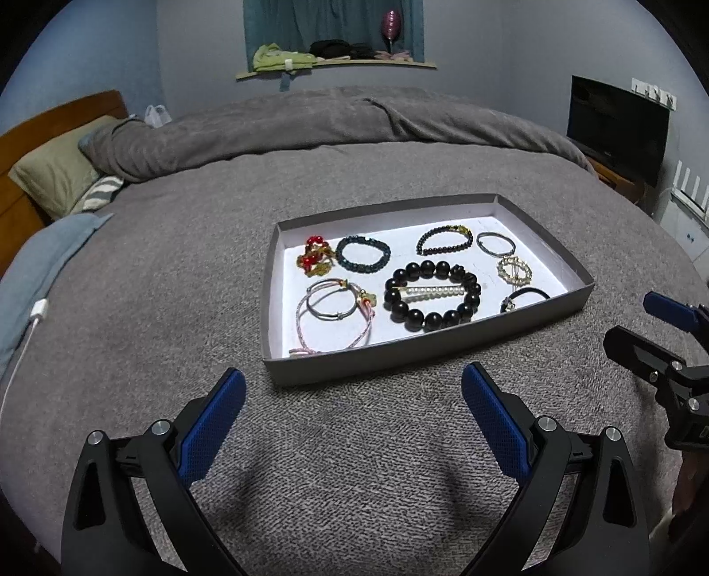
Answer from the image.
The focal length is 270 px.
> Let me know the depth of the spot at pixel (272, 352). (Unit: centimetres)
About 18.2 centimetres from the camera.
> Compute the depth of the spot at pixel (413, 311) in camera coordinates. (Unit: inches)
Roughly 8.4 inches from the viewpoint.
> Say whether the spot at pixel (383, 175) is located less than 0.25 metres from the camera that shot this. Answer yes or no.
no
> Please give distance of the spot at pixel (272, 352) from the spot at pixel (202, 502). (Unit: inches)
Looks like 4.6 inches.
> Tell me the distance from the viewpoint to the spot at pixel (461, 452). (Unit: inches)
5.3 inches.
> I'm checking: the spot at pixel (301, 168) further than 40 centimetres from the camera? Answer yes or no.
yes
